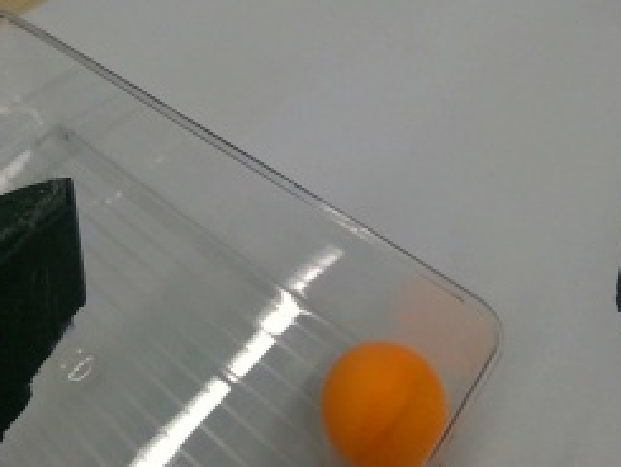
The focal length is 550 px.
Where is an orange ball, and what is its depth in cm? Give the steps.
Location: (381, 399)
Edge pixels: (323, 404), (444, 404)
Size in pixels = 444 - 323 = 121 px
Real size ≈ 3.8 cm
Depth = focal length * real size / size in pixels = 550 * 3.8 / 121 = 17.3 cm
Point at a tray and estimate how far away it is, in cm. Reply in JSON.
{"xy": [244, 282], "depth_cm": 24.3}
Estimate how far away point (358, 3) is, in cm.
37.8
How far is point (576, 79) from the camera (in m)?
0.313
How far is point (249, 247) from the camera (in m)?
0.256
